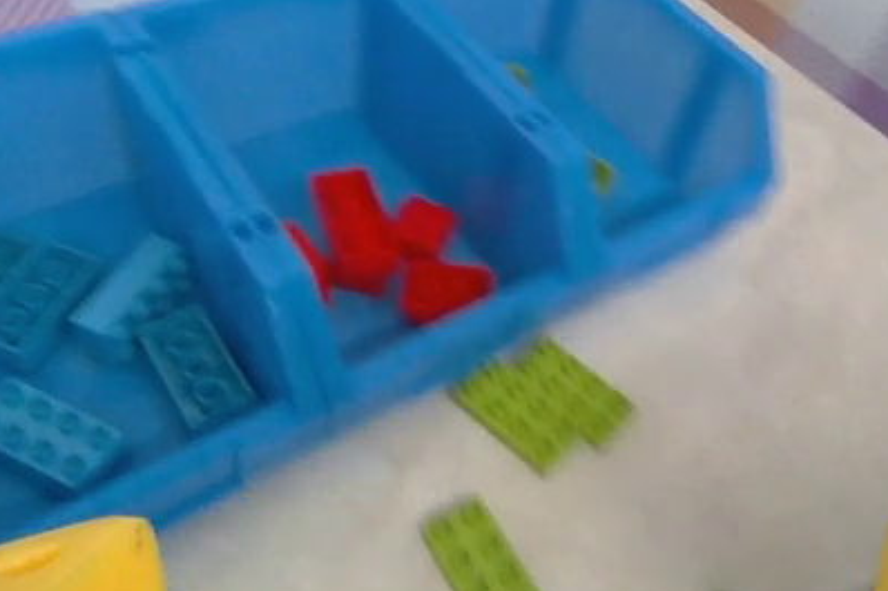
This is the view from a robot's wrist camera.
- Laying a cloth over one half of the frame, left or right, which half leaves the longer blue brick at x=150, y=284 uncovered?
- Right.
- A point one quarter of the way from the green brick at x=467, y=543 toward the longer blue brick at x=150, y=284 lies on which side of the green brick at x=467, y=543, left or right?
- Left.
